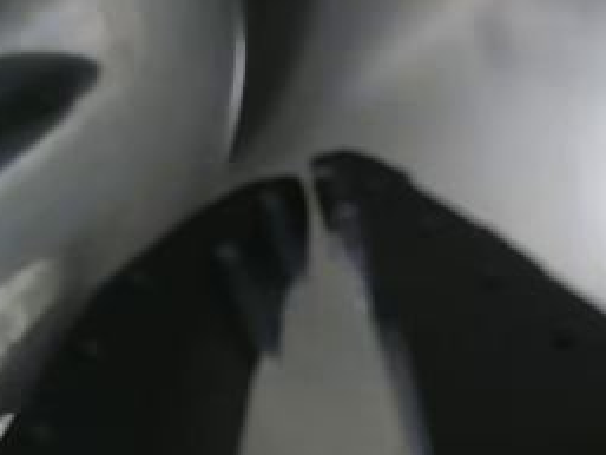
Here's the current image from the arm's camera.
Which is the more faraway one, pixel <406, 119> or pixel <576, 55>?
pixel <406, 119>
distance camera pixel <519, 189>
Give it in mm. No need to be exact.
150
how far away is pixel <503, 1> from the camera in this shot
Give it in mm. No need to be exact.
131
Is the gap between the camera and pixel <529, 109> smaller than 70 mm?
no
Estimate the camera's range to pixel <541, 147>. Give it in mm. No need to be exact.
142
